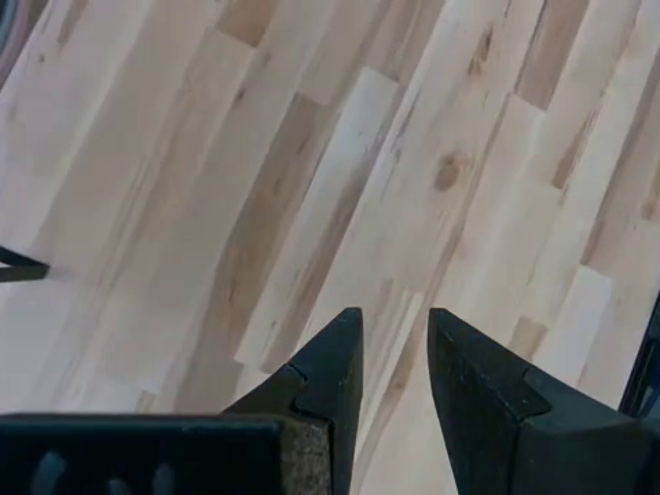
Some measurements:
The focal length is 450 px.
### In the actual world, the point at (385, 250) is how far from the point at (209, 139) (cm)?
17.7 cm

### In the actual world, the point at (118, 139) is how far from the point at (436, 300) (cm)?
30.0 cm

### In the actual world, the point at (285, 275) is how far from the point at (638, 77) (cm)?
40.5 cm

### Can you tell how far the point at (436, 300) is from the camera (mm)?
397 mm

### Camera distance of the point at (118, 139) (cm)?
37.1 cm

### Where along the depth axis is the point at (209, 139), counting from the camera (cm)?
37.9 cm

